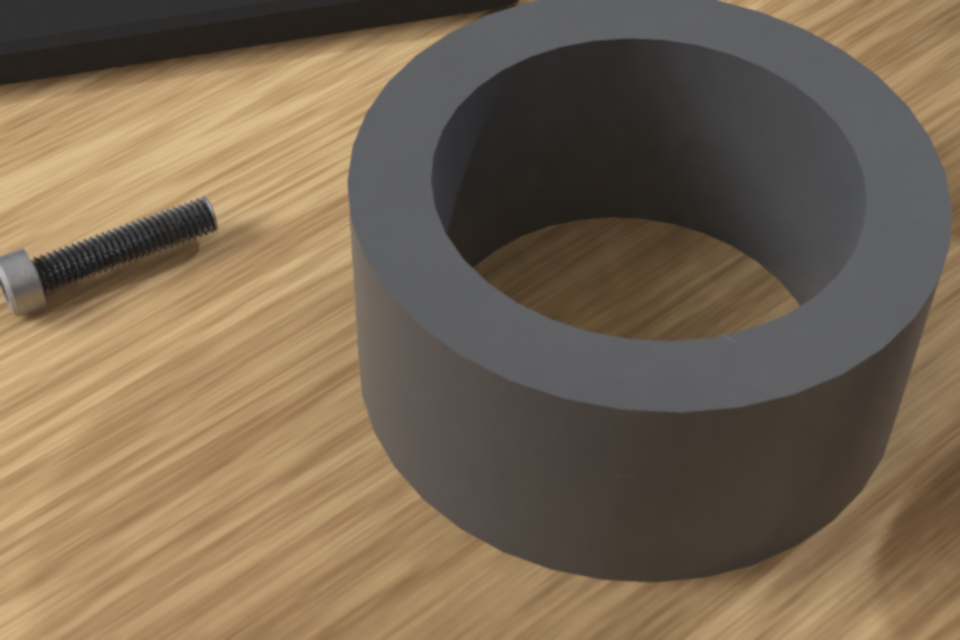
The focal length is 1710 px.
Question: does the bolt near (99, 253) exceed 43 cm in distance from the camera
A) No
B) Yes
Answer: A

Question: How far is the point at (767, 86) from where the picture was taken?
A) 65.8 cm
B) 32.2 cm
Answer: B

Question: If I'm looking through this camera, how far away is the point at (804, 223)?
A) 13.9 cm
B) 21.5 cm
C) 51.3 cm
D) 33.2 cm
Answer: D

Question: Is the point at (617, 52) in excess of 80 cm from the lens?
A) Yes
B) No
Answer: B

